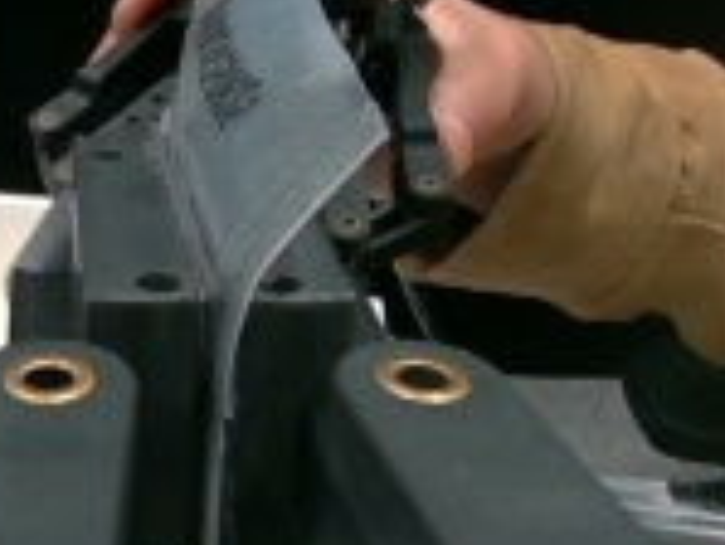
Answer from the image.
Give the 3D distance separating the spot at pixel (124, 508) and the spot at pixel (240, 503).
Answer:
approximately 2.6 cm
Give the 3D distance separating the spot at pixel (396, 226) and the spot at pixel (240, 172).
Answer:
approximately 15.1 cm
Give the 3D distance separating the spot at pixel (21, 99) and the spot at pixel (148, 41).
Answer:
approximately 81.4 cm
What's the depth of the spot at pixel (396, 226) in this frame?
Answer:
approximately 24.2 cm
